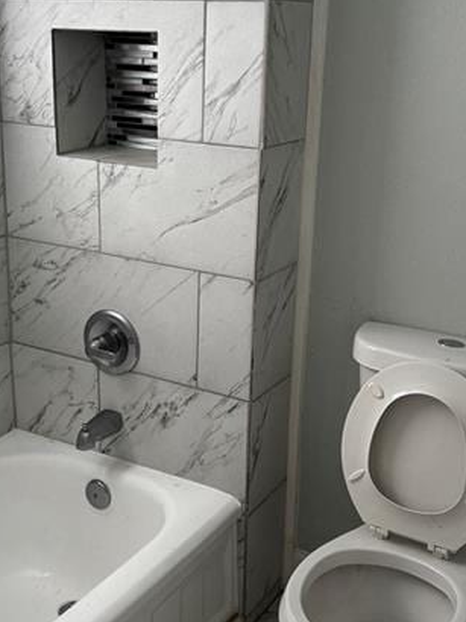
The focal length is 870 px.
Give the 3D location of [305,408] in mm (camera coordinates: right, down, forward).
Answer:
(206, 278, 2469)

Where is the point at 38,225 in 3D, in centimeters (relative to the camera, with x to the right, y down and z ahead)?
(-55, -24, 245)

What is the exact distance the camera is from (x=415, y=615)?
212 cm

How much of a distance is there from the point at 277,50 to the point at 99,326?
0.90m

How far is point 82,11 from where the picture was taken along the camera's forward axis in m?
2.19

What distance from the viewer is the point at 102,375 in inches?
97.0

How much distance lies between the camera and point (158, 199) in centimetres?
223

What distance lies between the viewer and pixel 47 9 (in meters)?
2.24

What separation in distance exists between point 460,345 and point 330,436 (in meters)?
0.51

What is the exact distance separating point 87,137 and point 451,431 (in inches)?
50.2

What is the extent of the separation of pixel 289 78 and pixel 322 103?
0.50 ft

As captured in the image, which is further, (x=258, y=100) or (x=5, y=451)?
(x=5, y=451)

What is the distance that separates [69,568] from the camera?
2.49 metres

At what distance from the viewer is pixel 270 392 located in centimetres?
235

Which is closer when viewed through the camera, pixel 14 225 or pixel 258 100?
pixel 258 100

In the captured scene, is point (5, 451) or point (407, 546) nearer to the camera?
point (407, 546)

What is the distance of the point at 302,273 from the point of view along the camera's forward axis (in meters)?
2.36

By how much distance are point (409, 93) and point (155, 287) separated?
805mm

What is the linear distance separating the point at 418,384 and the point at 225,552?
2.38ft

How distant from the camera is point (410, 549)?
2112 millimetres

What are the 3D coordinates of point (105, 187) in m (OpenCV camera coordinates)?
(-0.34, -0.33, 2.30)
